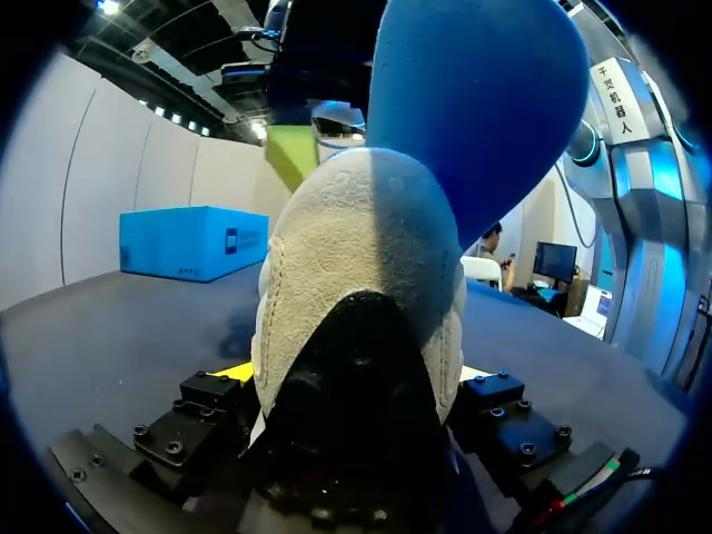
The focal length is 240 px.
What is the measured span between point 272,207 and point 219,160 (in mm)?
870

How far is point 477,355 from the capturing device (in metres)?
0.199

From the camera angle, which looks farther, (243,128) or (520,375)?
(243,128)

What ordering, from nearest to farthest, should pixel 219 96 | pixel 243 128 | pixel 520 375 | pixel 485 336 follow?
pixel 520 375, pixel 485 336, pixel 219 96, pixel 243 128

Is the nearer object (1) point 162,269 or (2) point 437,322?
(2) point 437,322

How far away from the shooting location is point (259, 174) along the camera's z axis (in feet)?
8.262

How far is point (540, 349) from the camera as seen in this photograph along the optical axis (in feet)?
0.646

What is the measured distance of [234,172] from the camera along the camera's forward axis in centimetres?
229.8

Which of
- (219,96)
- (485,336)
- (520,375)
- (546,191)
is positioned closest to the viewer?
(520,375)

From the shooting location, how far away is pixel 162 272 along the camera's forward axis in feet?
1.192

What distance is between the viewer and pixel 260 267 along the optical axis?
58.0 centimetres

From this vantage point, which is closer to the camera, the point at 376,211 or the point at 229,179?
the point at 376,211

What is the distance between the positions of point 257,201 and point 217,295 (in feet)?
8.541

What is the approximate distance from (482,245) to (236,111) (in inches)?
229.45

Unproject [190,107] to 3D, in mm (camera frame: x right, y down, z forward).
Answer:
(-3676, -3724, 3323)

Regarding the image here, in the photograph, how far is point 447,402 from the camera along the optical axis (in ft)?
0.238

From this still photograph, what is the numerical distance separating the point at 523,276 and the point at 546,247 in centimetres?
43.3

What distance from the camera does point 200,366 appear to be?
0.467 ft

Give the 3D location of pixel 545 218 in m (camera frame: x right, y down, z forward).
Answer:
(2.284, -0.642, 2.057)

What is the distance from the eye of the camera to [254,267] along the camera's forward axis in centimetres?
56.6

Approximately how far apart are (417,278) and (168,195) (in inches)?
99.26

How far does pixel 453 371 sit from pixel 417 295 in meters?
0.033

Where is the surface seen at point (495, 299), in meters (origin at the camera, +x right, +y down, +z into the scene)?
(0.289, 0.056, 0.417)
